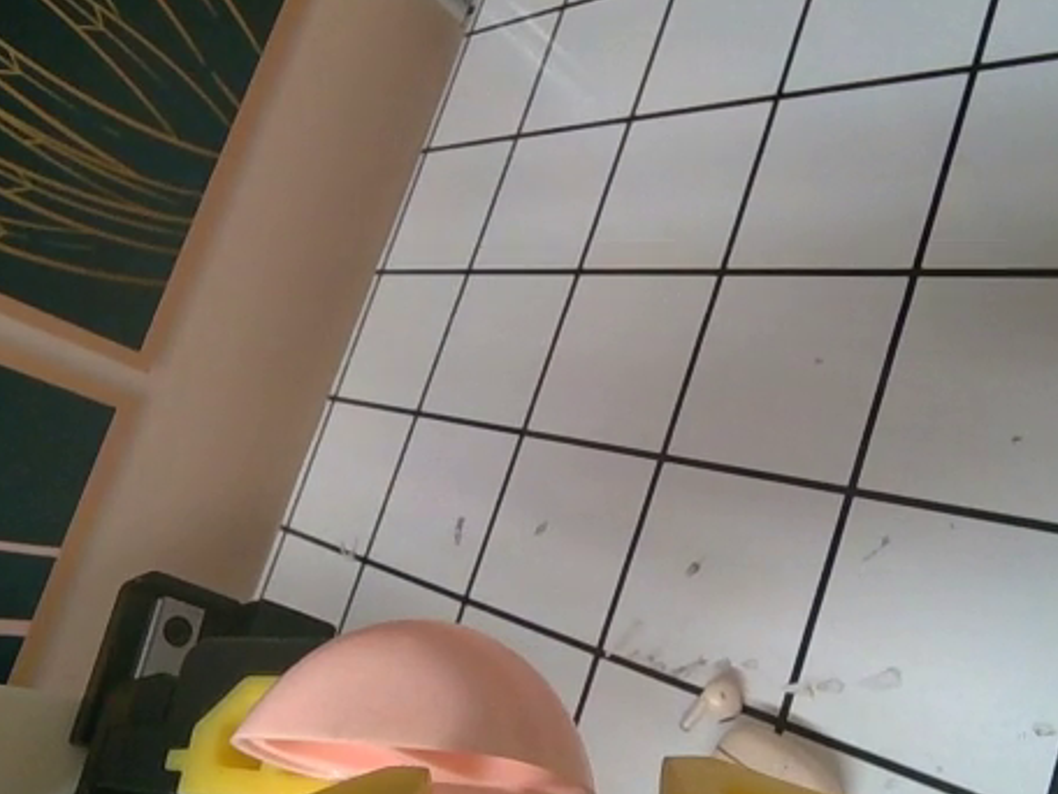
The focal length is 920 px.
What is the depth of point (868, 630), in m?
0.360
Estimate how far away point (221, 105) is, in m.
0.665
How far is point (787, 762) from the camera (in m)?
0.352
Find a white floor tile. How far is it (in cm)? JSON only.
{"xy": [1022, 379], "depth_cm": 35.1}
